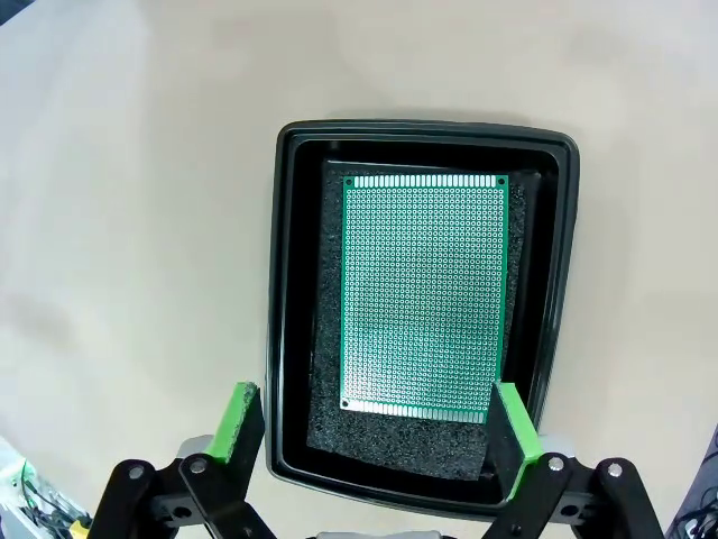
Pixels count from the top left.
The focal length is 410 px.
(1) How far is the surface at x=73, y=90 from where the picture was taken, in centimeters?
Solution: 27.3
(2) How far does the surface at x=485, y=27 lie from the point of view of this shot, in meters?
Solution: 0.182
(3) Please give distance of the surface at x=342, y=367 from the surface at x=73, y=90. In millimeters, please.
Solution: 339
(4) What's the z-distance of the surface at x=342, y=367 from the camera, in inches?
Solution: 8.2
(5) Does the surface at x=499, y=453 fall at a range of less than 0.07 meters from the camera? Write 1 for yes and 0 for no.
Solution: 0
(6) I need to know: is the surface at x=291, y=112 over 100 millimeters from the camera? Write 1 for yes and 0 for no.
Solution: 1
